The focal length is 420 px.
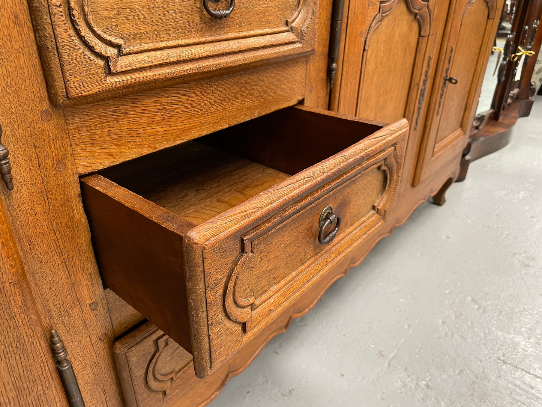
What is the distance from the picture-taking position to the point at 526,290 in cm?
147

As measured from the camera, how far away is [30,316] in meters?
0.53

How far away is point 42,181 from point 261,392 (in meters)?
0.83

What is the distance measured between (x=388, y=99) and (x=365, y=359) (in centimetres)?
74

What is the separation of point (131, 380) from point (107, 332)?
0.37 ft

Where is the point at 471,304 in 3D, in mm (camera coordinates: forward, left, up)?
(1397, -670, -338)

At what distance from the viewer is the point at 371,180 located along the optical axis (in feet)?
2.38

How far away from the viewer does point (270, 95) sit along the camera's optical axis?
77 centimetres

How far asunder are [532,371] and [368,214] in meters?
0.81

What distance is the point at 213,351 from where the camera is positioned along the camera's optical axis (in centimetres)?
51

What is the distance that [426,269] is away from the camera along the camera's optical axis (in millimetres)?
1560

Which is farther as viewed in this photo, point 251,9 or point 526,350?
point 526,350

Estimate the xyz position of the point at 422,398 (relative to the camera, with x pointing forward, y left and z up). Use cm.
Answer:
(108, -39, -51)

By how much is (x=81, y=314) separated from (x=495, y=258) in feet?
5.02

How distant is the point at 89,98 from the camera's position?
49 centimetres

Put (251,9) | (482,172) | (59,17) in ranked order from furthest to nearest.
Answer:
(482,172) → (251,9) → (59,17)

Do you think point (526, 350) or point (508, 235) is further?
point (508, 235)

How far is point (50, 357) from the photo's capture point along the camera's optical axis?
59cm

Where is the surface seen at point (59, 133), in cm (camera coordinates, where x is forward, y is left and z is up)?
(50, 25, 8)

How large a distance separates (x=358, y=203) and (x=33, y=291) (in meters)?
0.51

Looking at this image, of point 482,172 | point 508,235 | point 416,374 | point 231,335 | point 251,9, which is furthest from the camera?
point 482,172

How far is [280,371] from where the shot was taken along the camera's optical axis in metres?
1.16

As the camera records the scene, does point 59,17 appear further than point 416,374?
No
